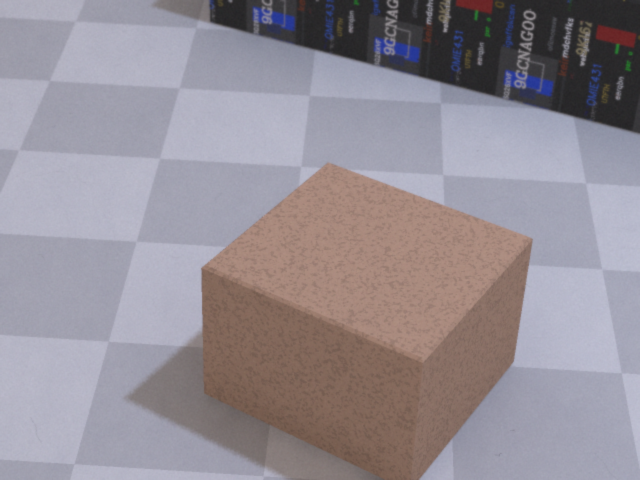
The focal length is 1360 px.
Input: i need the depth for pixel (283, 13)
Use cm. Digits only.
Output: 54.5
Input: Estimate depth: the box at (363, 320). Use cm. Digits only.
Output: 33.8
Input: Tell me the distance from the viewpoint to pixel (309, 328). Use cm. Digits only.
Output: 34.3
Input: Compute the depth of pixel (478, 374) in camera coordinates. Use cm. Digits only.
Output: 37.0
